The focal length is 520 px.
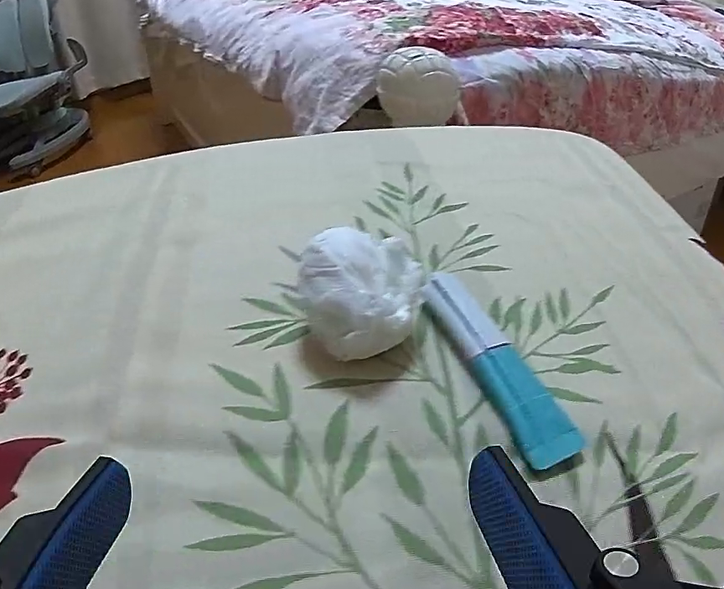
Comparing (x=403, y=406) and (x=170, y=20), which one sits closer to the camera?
(x=403, y=406)

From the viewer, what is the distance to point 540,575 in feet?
0.254

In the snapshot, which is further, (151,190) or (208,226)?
(151,190)

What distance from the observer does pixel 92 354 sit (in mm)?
198

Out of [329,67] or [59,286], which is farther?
[329,67]

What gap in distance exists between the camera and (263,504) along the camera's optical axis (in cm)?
14.9

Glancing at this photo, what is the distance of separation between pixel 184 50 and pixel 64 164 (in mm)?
1042

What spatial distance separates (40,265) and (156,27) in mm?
1512

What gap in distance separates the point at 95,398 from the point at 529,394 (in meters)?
0.164

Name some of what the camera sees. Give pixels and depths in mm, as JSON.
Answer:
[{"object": "crumpled white paper ball", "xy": [356, 305], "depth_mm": 177}, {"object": "cream floral cloth", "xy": [124, 283], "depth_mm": 236}, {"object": "pink floral quilt", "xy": [442, 23], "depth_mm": 648}]

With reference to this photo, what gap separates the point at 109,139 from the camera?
2.038m

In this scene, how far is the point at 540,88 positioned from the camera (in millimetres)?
664

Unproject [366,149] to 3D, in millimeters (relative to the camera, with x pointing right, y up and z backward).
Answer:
(5, 98, -339)

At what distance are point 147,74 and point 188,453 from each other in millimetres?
2825

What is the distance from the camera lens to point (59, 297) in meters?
0.228

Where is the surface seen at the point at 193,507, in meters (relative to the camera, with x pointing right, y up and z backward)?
(-0.052, -0.067, -0.147)

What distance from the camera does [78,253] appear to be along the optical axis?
25.8cm

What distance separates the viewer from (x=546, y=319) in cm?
21.6
